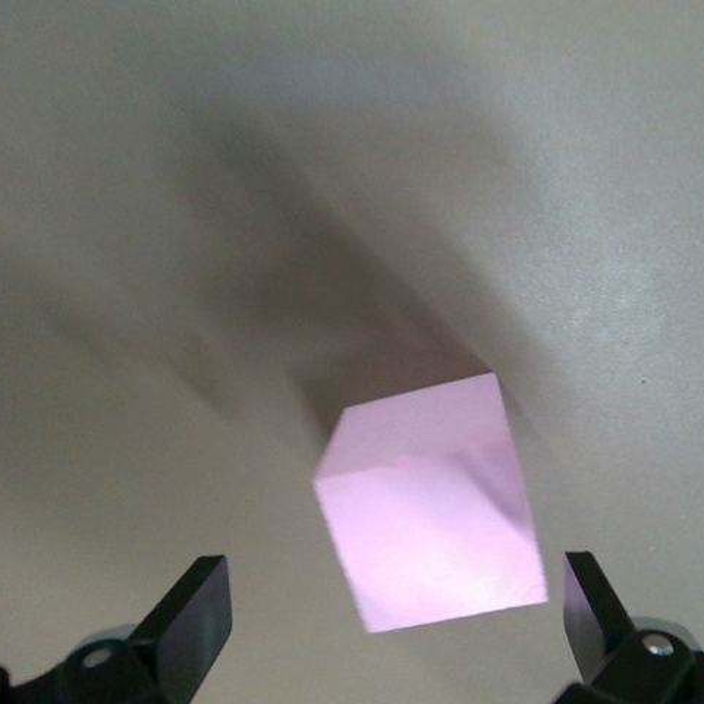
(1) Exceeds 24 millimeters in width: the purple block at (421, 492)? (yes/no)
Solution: Yes
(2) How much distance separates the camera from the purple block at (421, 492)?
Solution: 166 millimeters
